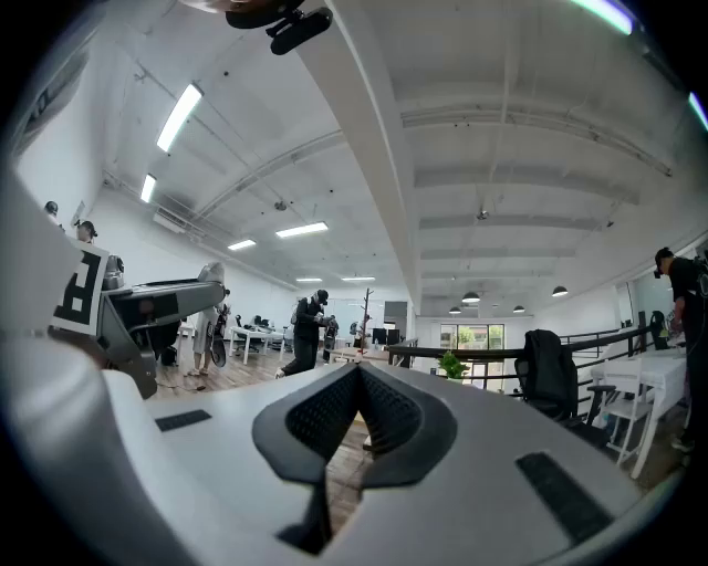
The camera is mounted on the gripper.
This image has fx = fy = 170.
What distance separates the surface at <334, 215> from the camera?
A: 2.1 m
B: 4.0 m

B

Determine the distance from the surface at <351, 211> to the surface at <334, 215>. Measure in metres. Round it.

0.5 m.

How much more distant than the surface at <351, 211> is the surface at <263, 354>?
A: 0.4 m
B: 0.8 m
C: 3.5 m
D: 1.6 m

B

Quick one: depth of the surface at <388, 279>?
A: 7.1 m
B: 3.6 m

A

What is the distance between the surface at <263, 354> and the surface at <388, 279>, measured point to point?
A: 3.0 m
B: 5.5 m

B

What is the direct line distance between the surface at <246, 243> and the surface at <471, 269>?
A: 4.2 m
B: 1.3 m
C: 2.4 m
D: 7.4 m

D

Check whether the distance from the camera to the surface at <471, 269> exceeds 7.4 m.
A: No
B: Yes

A

